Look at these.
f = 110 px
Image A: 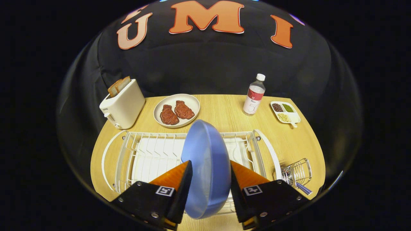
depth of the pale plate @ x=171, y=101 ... 45.3 centimeters.
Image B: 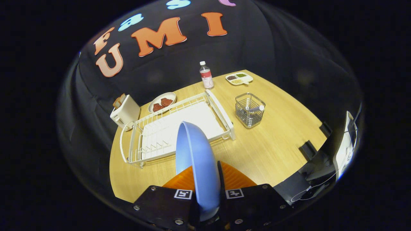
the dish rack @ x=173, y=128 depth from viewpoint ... 42.8 centimeters.
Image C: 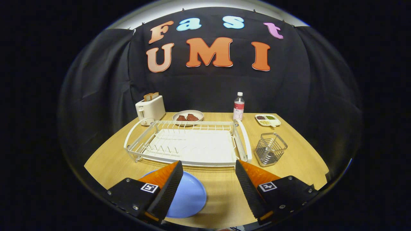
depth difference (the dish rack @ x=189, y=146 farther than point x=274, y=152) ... 14.5 centimeters.
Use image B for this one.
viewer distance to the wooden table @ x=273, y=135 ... 29.9 centimeters.
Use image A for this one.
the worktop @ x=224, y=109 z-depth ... 44.0 centimeters.
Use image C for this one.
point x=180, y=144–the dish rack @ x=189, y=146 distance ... 3.9 centimeters.
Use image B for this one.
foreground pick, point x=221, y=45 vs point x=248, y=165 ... Point x=248, y=165.
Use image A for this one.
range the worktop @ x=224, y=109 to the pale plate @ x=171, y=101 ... 24.2 centimeters.
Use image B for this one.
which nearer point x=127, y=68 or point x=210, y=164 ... Point x=210, y=164.
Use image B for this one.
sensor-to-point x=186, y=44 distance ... 50.8 centimeters.
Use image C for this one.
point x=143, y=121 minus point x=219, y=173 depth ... 25.8 centimeters.
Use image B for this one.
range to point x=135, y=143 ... 40.8 centimeters.
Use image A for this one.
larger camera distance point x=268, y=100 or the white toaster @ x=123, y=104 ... Point x=268, y=100.
